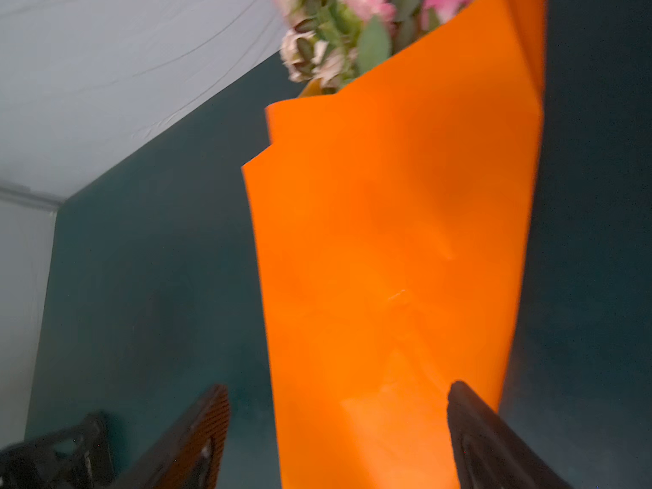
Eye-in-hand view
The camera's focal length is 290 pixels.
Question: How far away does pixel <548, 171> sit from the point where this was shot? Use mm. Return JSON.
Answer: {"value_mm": 234}

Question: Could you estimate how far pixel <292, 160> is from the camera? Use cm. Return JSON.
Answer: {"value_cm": 29.2}

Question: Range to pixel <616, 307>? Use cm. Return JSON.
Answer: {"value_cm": 20.1}

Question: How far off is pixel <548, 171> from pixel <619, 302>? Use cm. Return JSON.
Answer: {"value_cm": 10.3}

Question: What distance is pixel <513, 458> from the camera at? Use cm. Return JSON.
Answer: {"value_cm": 6.4}

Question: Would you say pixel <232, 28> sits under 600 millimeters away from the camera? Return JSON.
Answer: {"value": true}

